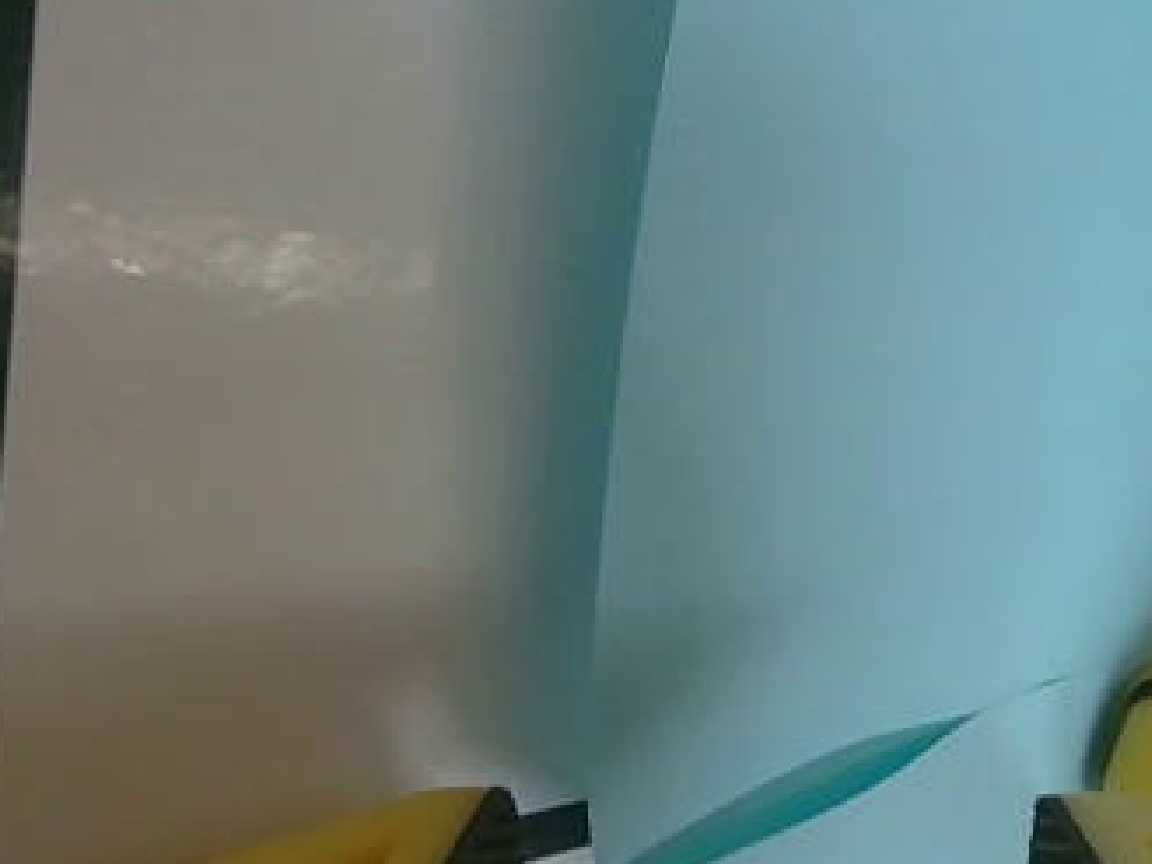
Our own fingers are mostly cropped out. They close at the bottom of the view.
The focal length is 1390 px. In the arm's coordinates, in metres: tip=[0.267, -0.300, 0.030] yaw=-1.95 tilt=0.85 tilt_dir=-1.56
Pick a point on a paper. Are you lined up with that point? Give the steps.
Paper: pixel (1010, 204)
Going straight down, the gripper lands at: (589, 760)
Gap right in the picture ≈ 0.048 m
Gap up in the picture ≈ 0.042 m
Picture right, in the arm's axes = (cos(yaw), sin(yaw)) = (cos(-1.95), sin(-1.95)) = (-0.370, -0.929)
Picture up, in the arm's axes = (-sin(yaw), cos(yaw)) = (0.929, -0.370)
Move = gap right · picture right + gap up · picture up = 0.048 · (-0.370, -0.929) + 0.042 · (0.929, -0.370) = (0.021, -0.060) m
New position = tip + move = (0.267, -0.300) + (0.021, -0.060) = (0.288, -0.360) m
Length of the move = √(0.021² + (-0.060)²) = 0.064 m
Lined up (within 0.02 m)? 0.064 ≥ 0.02, so no
